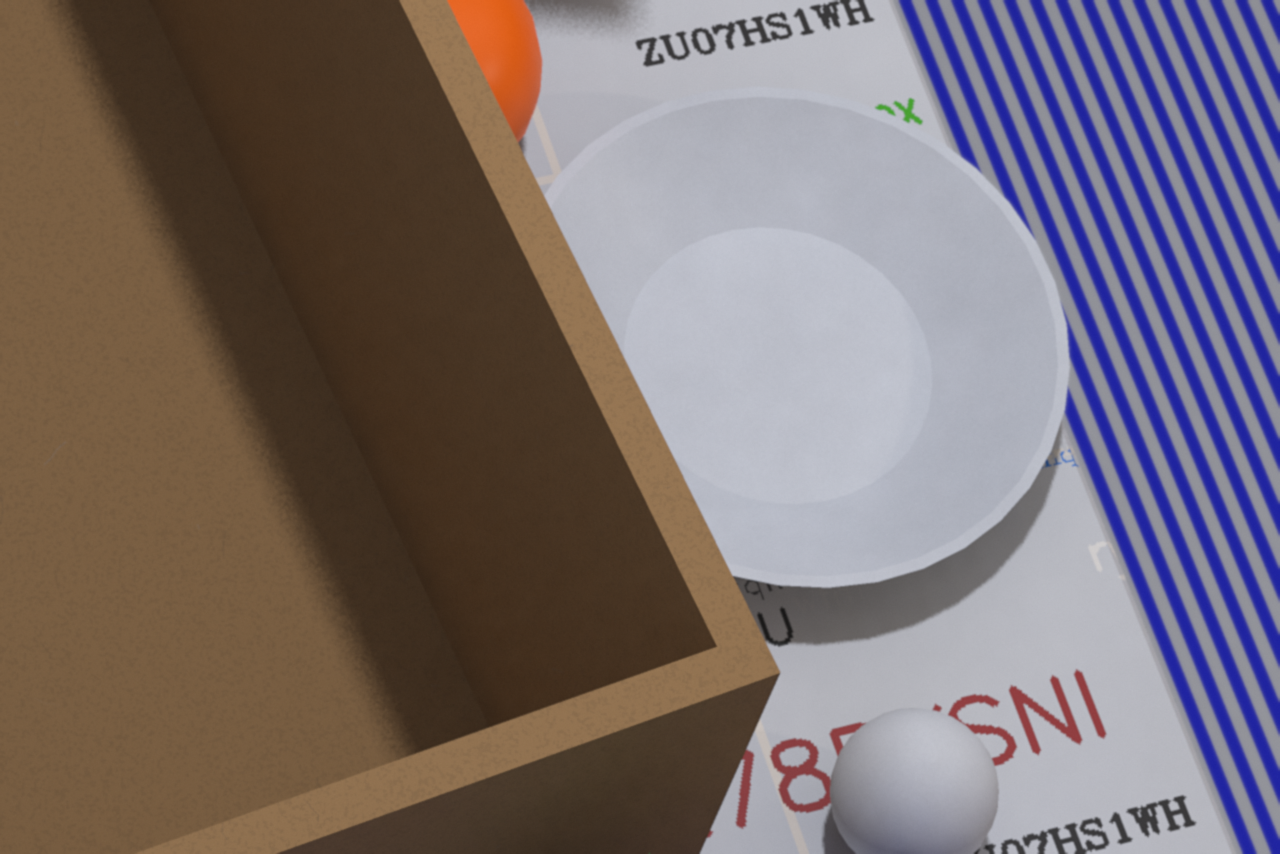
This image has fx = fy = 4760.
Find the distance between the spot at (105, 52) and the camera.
I'd estimate 1.202 metres.
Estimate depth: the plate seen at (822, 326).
It's about 1.197 metres away.
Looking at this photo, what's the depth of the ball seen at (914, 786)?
1.103 metres.
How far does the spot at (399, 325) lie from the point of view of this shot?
Somewhere near 1.098 metres.
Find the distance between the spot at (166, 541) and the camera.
Close to 1.141 metres.
